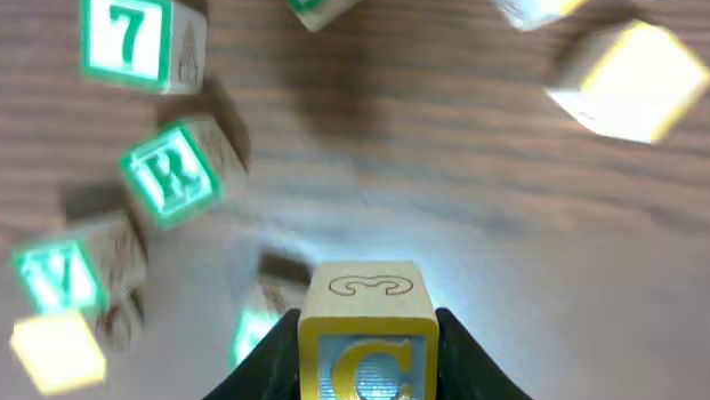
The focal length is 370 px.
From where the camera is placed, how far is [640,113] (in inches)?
5.16

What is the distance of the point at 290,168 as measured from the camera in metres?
0.167

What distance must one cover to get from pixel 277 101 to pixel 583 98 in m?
0.121

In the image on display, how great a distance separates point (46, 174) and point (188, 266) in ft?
0.244

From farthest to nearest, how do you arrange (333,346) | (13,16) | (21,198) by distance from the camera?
(21,198) → (13,16) → (333,346)

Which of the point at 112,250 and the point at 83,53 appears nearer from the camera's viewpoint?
the point at 83,53

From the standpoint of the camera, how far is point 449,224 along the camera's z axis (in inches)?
6.85

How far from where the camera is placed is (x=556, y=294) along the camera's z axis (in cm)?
18.4

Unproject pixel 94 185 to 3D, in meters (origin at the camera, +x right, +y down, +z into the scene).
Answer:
(-0.118, -0.006, 0.168)

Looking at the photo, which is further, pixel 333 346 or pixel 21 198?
pixel 21 198

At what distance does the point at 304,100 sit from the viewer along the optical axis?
6.24 inches

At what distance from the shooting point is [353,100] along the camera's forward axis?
15.9cm

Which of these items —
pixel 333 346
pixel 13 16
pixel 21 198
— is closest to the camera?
pixel 333 346

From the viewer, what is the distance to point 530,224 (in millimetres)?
174

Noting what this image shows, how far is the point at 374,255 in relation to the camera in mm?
178

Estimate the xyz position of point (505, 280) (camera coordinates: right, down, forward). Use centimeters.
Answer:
(7.4, 4.0, 18.2)

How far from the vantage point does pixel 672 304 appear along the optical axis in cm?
18.6

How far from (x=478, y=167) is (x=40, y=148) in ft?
0.639

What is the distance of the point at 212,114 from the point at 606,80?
0.153 m

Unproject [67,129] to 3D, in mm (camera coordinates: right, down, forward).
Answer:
(-125, -31, 162)

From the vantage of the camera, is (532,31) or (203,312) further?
(203,312)

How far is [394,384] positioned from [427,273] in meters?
0.107
